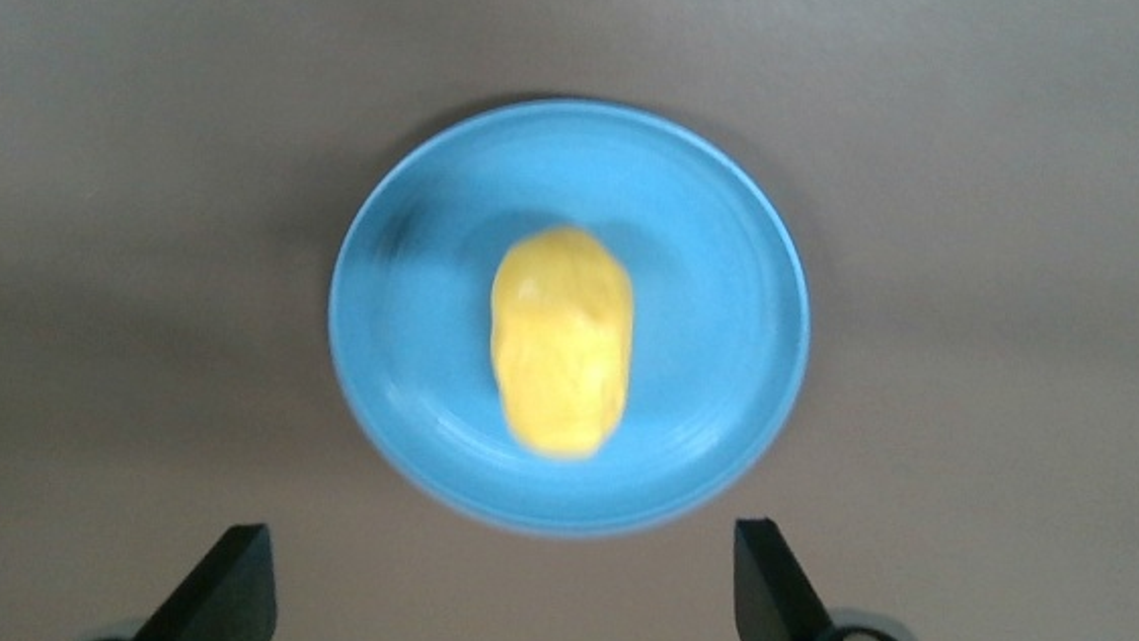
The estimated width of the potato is 5.3 centimetres.
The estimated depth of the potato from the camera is 28.8 centimetres.
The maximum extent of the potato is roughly 9.0 centimetres.
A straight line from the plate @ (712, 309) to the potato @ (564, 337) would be 7.7 centimetres long.
